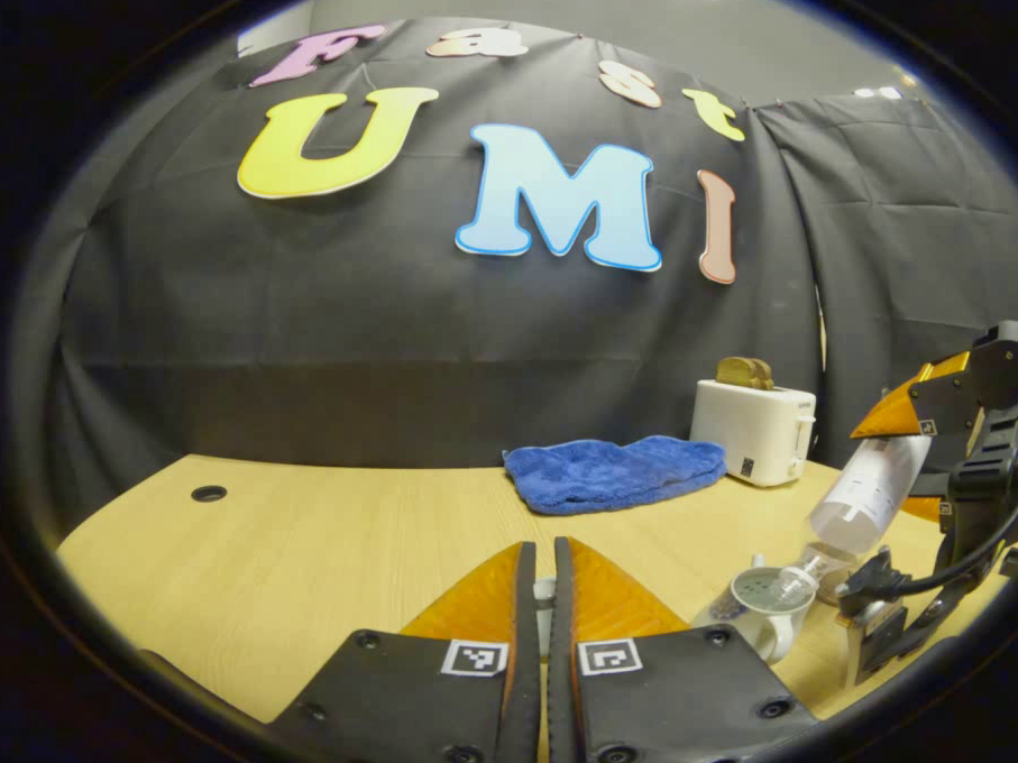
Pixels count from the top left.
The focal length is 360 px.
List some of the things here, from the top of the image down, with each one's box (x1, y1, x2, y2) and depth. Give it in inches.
blue letter M: [456, 123, 661, 272], 21.5 in
brown letter I: [697, 169, 736, 284], 29.7 in
white toaster: [689, 379, 816, 486], 20.5 in
blue towel: [503, 435, 726, 515], 21.2 in

